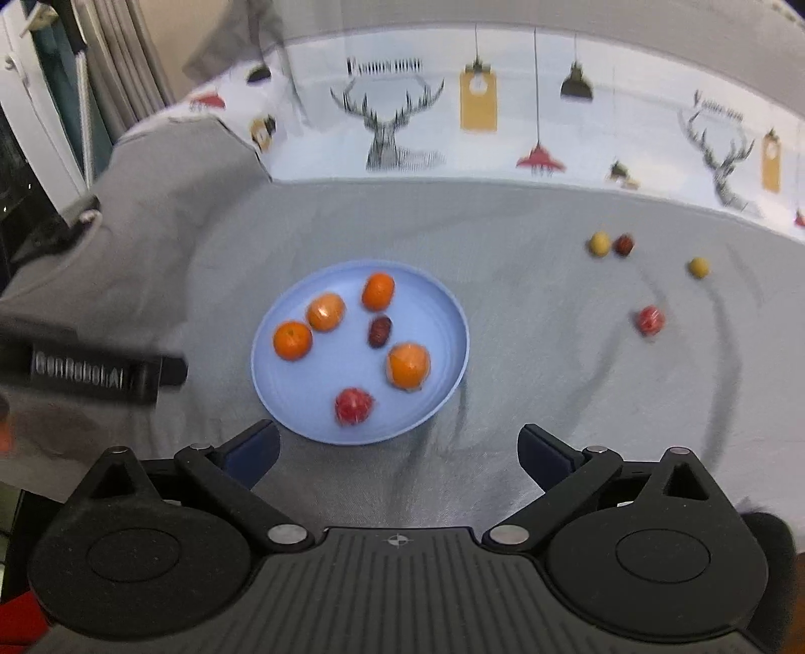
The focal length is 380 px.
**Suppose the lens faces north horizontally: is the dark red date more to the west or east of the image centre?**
East

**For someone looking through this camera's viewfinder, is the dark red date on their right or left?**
Right

